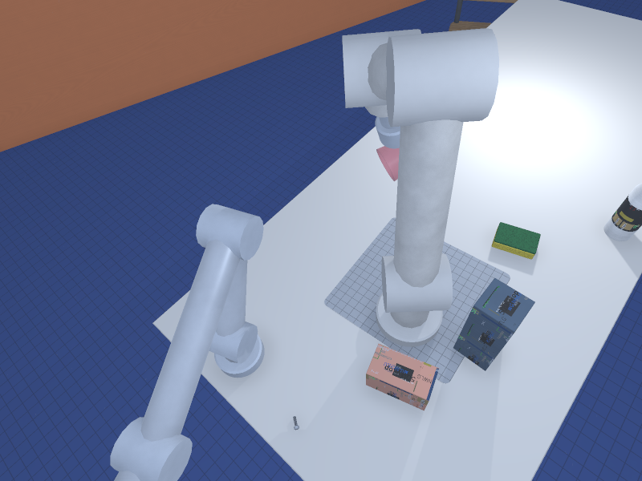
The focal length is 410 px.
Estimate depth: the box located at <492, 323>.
Approx. 702 mm.
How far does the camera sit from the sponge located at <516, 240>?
Approx. 979 mm.
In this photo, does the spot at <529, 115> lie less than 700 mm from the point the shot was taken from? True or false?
False.
